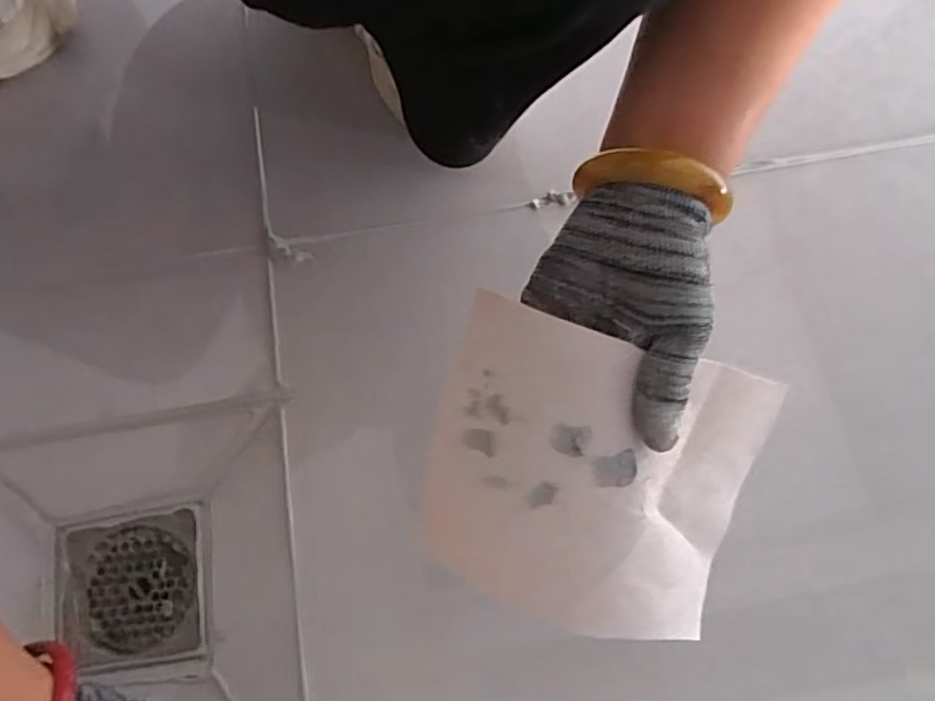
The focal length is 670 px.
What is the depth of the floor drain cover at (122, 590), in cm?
44.6
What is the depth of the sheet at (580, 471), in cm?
33.3
